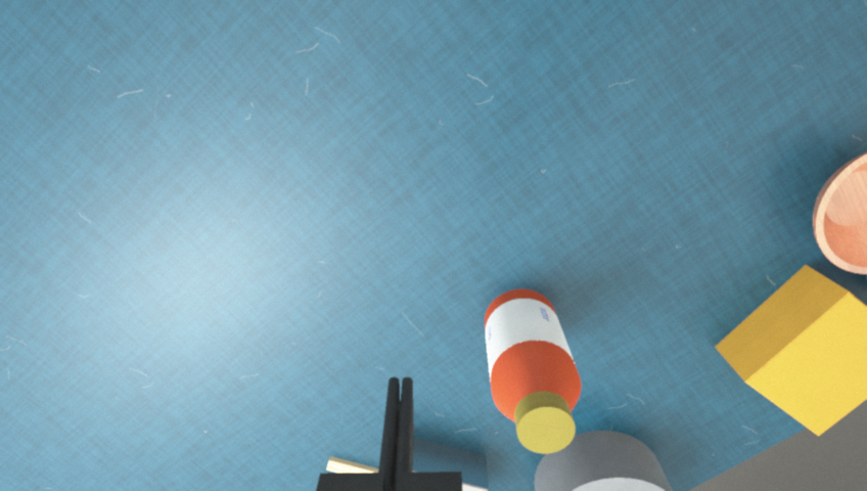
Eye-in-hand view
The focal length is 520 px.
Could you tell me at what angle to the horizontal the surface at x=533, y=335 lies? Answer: ~90°
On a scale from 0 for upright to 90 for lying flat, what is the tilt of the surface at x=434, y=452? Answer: ~0°
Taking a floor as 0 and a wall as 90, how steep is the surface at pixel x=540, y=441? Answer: ~0°
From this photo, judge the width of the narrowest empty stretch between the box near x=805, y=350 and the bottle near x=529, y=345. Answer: ~0.117 m
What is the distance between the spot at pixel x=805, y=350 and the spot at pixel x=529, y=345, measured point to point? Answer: ~0.182 m
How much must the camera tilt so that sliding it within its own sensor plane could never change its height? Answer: ~21°
